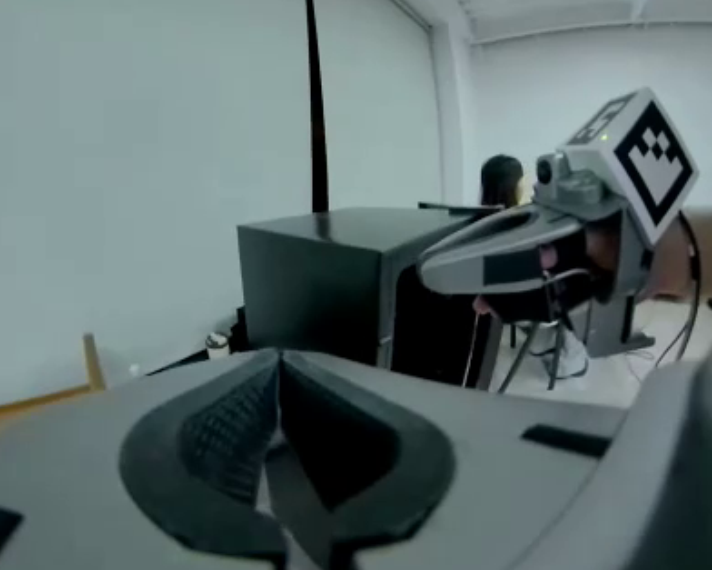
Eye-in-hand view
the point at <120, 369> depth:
734 mm
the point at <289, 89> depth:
1028 mm
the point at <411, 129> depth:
2011 mm
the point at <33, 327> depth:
470 mm
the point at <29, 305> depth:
450 mm
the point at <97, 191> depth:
536 mm
